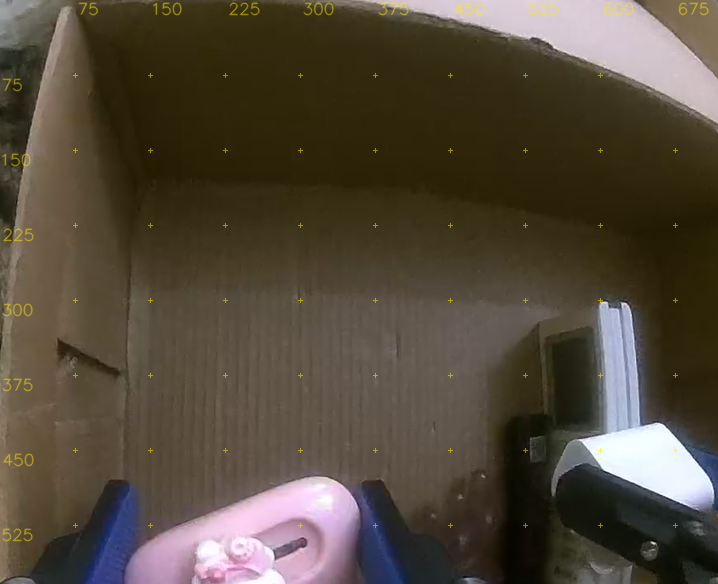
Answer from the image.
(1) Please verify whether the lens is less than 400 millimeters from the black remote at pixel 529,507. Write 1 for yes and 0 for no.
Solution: 1
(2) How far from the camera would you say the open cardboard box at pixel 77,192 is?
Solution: 111 millimeters
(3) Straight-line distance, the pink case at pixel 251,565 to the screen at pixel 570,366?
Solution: 158 millimeters
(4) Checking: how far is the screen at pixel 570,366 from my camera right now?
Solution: 199 millimeters
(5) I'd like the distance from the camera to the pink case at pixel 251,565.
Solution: 86 millimeters
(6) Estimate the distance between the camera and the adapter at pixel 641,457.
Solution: 130 millimeters
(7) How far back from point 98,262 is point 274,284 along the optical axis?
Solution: 63 millimeters
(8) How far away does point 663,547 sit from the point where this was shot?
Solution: 93 millimeters
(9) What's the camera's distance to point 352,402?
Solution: 193 millimeters
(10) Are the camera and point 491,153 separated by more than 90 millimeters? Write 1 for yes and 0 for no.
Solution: 1
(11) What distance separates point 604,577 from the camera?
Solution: 161 millimeters
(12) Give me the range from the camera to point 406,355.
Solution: 204 millimeters
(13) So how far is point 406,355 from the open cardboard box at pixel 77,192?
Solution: 138 millimeters
